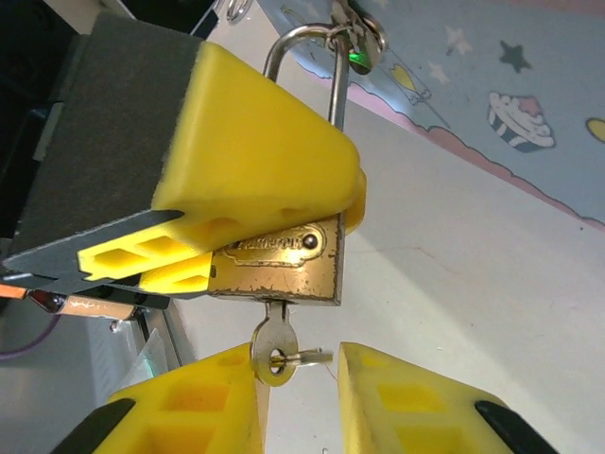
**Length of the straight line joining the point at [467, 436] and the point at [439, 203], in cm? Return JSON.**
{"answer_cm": 10.8}

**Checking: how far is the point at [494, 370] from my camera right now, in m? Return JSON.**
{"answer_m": 0.121}

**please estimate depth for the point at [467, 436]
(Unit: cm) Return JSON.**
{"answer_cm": 5.6}

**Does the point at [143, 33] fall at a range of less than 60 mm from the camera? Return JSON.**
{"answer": false}

